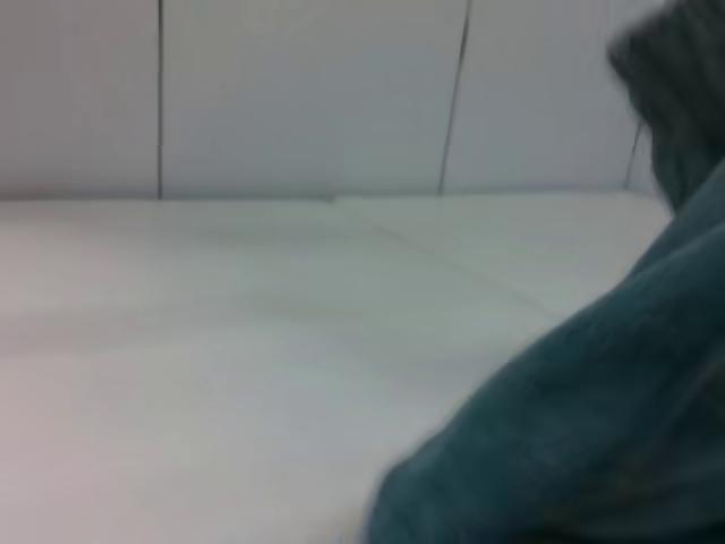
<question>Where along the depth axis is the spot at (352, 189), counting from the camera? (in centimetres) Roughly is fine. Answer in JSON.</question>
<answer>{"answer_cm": 90}</answer>
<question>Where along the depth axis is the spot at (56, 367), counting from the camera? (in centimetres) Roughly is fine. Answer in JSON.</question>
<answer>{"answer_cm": 38}</answer>
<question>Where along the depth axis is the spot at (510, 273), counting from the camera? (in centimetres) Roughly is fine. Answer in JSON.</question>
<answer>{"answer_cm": 65}</answer>
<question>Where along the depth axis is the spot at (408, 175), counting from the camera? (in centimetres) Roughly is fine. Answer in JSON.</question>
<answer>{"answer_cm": 93}</answer>
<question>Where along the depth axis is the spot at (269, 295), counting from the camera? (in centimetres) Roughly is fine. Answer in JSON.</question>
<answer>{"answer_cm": 52}</answer>
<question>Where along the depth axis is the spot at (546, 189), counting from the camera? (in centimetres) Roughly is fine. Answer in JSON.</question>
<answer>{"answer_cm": 107}</answer>
